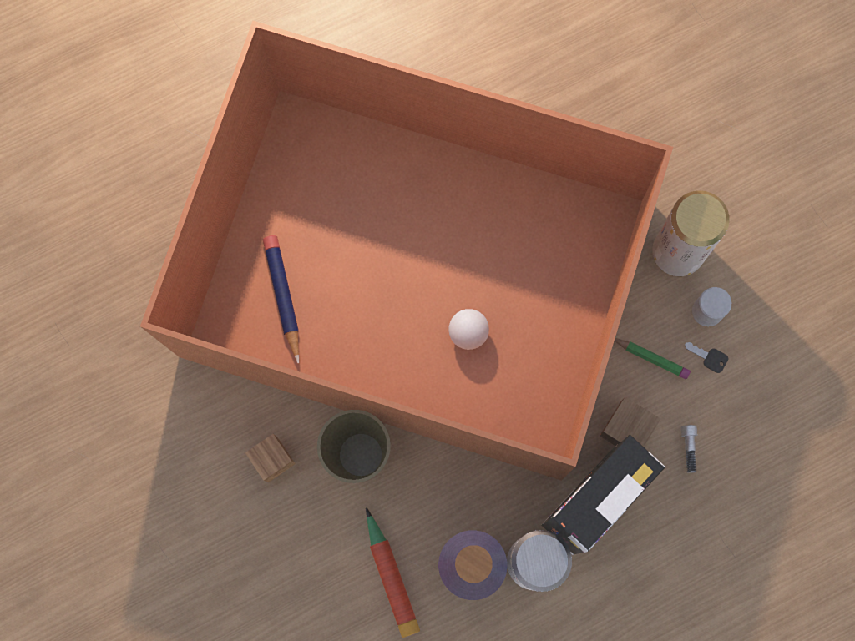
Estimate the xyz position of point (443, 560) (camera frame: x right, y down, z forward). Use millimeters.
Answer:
(14, 207, 1179)

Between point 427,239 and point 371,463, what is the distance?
0.766ft

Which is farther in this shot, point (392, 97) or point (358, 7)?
point (358, 7)

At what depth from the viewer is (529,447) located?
1.176m

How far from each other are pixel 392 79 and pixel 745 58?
391 millimetres

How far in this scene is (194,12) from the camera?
4.719ft

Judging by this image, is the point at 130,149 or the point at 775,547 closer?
the point at 775,547

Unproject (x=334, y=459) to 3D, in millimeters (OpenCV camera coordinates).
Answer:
(-89, 133, 1312)

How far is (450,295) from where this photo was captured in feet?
4.503

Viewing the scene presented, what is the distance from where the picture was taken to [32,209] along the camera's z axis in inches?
55.23

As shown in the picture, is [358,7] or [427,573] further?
[358,7]

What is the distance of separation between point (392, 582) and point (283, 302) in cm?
29.5

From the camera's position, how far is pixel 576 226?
138.3 cm

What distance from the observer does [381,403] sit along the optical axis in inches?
46.68

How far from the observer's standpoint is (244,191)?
1398mm

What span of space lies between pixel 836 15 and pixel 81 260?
81.9 cm

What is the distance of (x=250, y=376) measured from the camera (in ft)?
4.359
